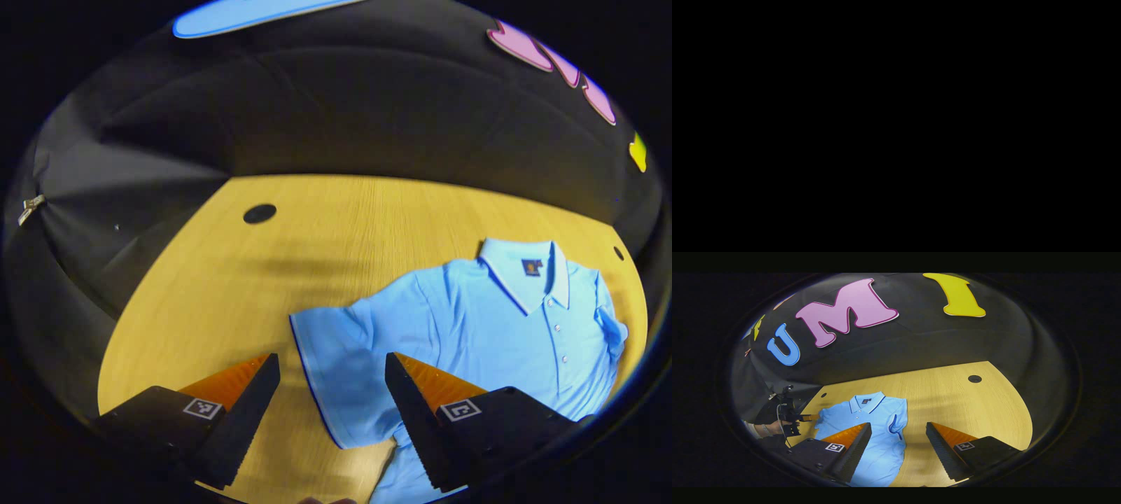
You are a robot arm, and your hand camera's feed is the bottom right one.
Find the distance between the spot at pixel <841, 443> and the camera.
About 8.0cm

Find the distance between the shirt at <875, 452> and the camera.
About 27.6cm

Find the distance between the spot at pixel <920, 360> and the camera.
About 51.8cm

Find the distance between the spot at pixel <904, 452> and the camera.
About 25.4cm

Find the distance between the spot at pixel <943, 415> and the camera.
About 32.1cm

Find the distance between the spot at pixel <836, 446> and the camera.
About 6.6cm

